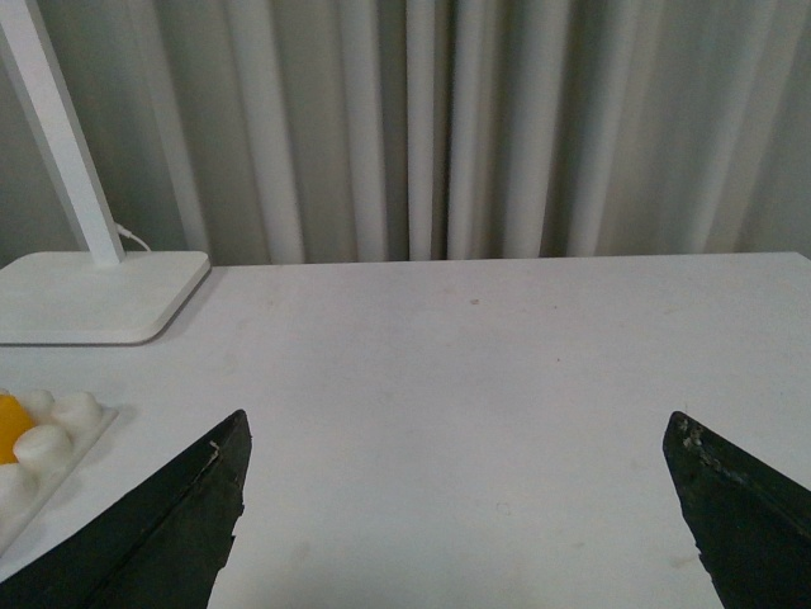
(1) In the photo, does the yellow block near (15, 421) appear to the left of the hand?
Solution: Yes
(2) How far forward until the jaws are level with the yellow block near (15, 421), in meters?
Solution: 0.151 m
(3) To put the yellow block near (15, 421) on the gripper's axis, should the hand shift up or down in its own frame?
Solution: Down
